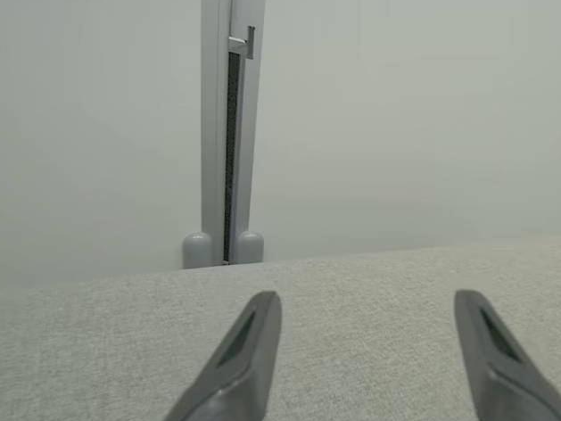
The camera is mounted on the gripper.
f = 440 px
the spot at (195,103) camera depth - 57.0 centimeters
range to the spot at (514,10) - 63.8 centimeters
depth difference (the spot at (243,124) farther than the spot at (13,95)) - 8.2 centimeters
